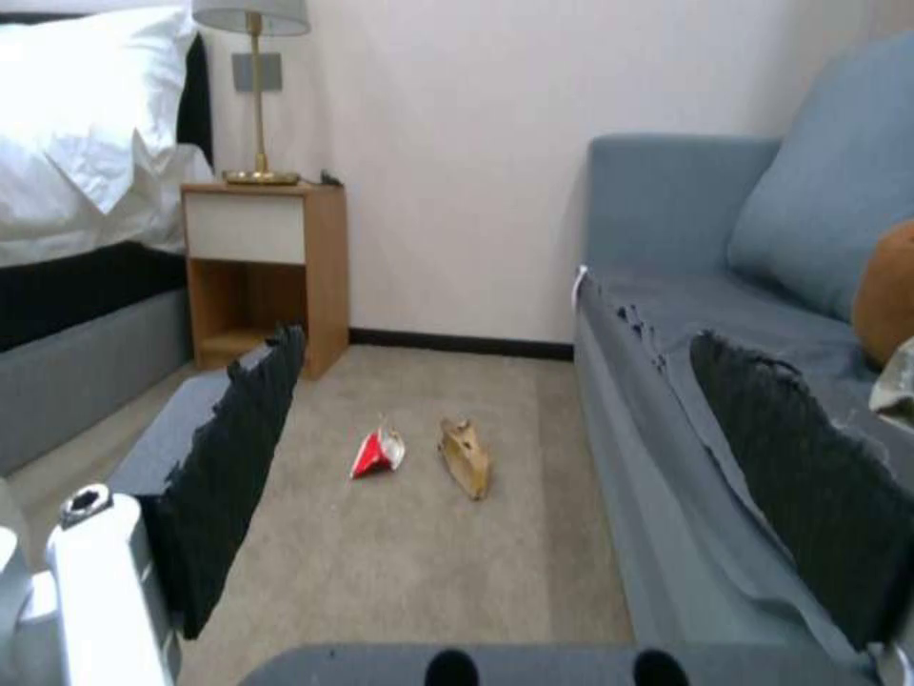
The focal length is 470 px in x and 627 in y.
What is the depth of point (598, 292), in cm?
100.8
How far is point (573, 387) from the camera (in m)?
1.482
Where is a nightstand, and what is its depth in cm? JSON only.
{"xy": [257, 277], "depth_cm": 166.5}
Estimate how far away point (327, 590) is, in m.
0.752
